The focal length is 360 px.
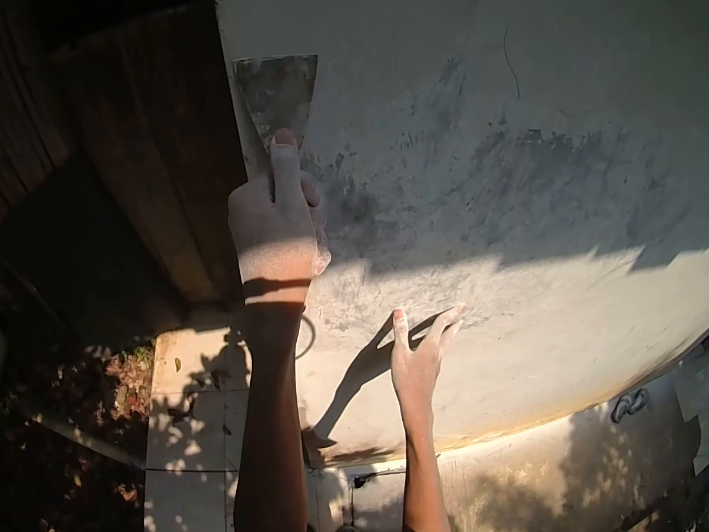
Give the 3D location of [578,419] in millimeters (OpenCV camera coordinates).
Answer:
(1286, 780, 1595)

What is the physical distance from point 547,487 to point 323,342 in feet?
5.345

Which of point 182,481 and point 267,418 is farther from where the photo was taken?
point 182,481

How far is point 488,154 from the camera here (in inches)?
12.39

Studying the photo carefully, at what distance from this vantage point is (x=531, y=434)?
60.74 inches

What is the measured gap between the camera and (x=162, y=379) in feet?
5.351

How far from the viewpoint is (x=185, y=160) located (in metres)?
1.200

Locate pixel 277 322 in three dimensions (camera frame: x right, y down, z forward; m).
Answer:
(-0.047, 0.035, 0.219)

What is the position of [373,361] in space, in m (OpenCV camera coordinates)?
(0.034, 0.160, 0.598)

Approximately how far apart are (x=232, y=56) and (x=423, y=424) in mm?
430

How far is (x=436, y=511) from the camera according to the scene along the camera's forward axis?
36.6 cm

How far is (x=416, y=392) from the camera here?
0.425 metres

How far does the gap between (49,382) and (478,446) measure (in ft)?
8.276

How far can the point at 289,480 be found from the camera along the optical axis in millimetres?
258

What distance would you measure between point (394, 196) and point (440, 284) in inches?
6.64

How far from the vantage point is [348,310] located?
1.537 ft

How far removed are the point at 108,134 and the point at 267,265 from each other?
1.258 metres

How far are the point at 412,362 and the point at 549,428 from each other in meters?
1.636

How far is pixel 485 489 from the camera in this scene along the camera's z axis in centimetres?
137.1

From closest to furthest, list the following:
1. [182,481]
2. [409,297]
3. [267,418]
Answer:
[267,418] < [409,297] < [182,481]

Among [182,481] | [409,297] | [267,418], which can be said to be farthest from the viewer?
[182,481]

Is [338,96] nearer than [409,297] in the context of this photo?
Yes
